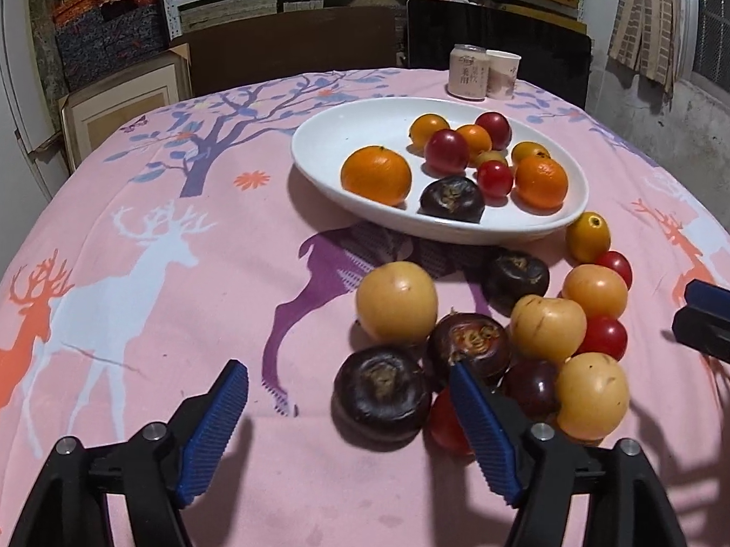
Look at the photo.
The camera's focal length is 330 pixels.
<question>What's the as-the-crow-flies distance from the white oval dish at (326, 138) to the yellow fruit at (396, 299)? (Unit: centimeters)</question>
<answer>about 21.2 centimeters</answer>
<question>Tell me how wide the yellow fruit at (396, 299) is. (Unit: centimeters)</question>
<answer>about 3.7 centimeters</answer>
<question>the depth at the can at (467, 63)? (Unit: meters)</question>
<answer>about 0.408 meters</answer>
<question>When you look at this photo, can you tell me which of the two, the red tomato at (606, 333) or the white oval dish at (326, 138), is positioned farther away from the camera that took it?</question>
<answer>the white oval dish</answer>
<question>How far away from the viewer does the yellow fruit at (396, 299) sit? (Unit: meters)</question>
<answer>about 0.142 meters</answer>
